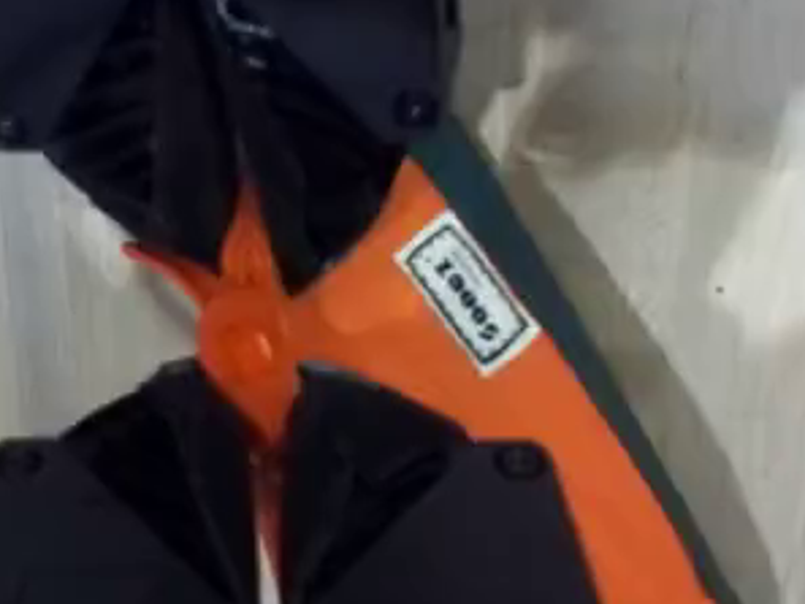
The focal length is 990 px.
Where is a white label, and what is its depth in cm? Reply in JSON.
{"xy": [445, 264], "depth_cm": 23.3}
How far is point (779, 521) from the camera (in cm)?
27.8
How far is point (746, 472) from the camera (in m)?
0.275
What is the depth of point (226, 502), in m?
0.165
